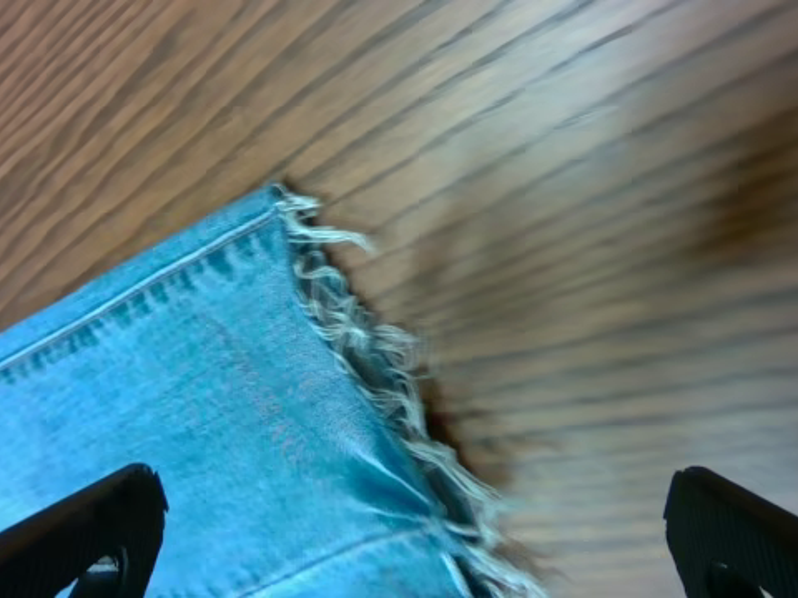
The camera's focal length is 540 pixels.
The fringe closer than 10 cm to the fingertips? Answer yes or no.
yes
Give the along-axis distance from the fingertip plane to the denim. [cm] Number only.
9
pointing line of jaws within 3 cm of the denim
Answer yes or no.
no
